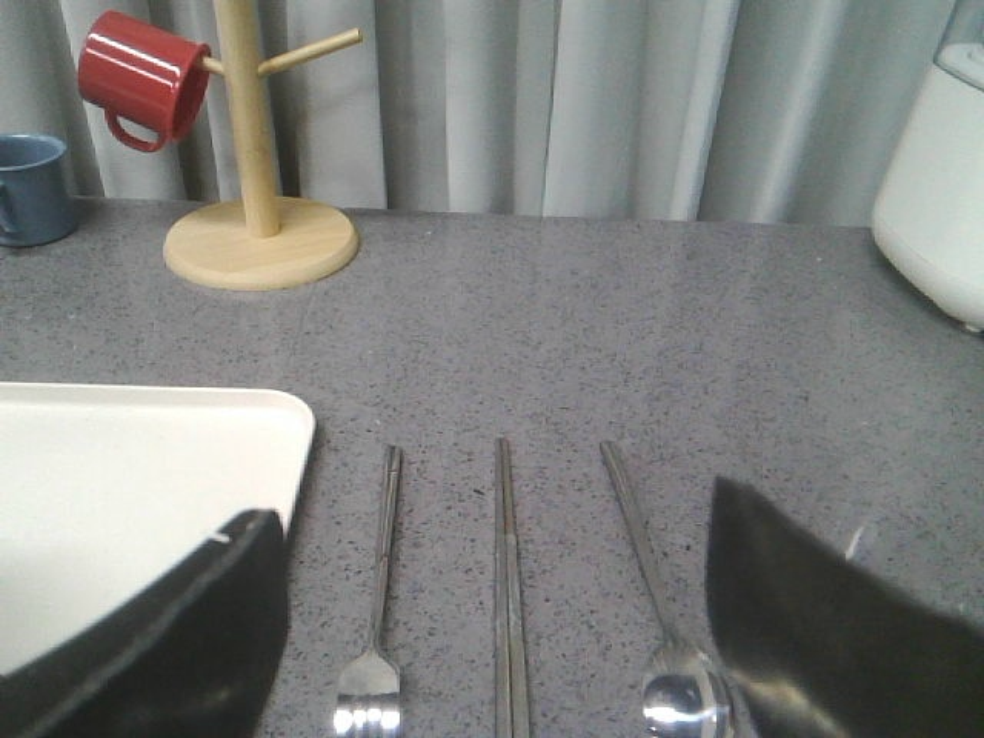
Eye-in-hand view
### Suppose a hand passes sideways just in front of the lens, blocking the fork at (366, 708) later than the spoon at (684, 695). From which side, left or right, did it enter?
Right.

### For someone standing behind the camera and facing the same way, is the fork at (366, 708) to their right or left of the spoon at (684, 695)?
Left.

